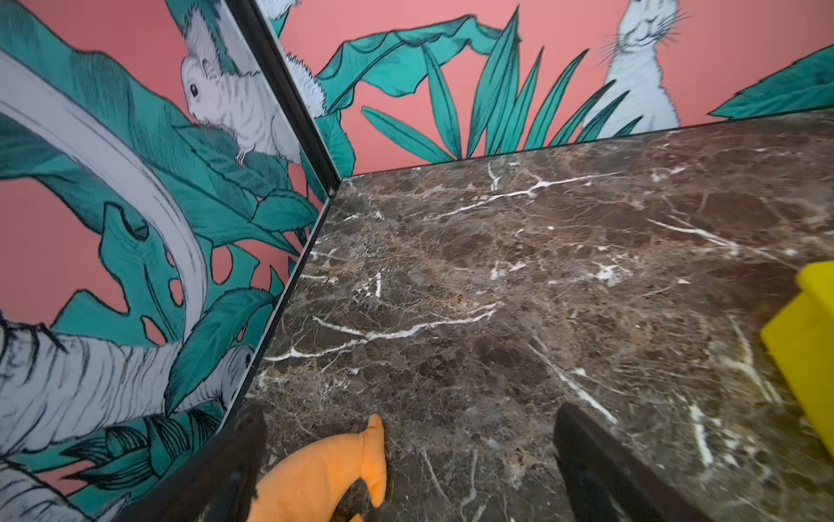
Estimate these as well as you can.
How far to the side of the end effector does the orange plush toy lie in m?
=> Left by 0.079 metres.
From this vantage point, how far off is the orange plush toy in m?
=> 0.220 metres.
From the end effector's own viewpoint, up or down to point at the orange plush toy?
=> Down.
